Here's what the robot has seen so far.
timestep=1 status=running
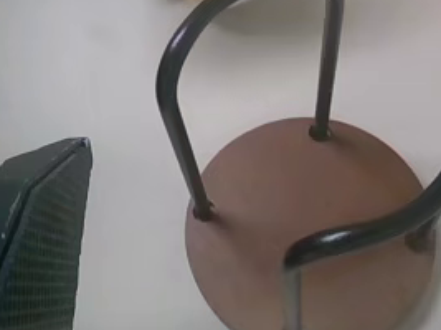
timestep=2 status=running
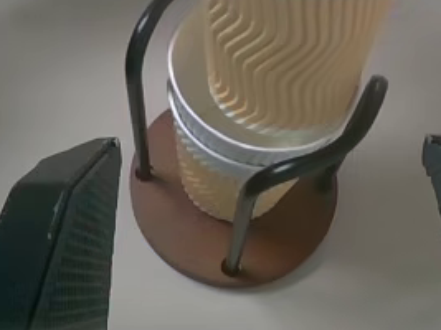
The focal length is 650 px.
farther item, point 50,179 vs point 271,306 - point 271,306
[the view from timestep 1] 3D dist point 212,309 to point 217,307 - 0.2 cm
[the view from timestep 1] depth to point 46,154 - 9.3 cm
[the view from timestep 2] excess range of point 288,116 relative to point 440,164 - 12.3 cm
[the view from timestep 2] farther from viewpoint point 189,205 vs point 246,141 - point 189,205
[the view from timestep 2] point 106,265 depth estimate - 9.4 cm
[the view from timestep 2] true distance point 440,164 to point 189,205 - 23.0 cm
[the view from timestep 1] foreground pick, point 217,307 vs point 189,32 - point 189,32
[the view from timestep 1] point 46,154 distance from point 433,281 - 21.5 cm
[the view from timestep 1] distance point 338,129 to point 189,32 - 13.4 cm
